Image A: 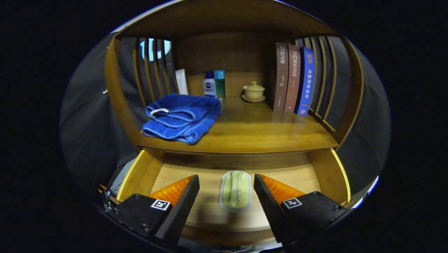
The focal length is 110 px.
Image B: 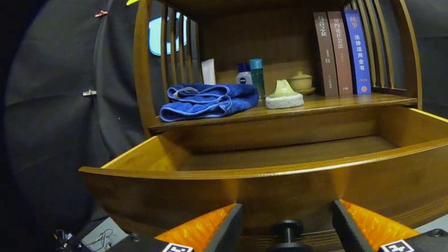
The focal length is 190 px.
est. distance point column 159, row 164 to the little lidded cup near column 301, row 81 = 435 millimetres
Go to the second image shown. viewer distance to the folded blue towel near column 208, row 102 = 377 millimetres
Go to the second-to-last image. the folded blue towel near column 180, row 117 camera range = 246 millimetres
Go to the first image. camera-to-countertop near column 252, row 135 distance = 251 millimetres
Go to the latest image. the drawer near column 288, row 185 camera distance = 126 millimetres
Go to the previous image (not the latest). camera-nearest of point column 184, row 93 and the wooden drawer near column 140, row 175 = the wooden drawer near column 140, row 175
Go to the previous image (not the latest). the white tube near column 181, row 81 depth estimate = 384 millimetres
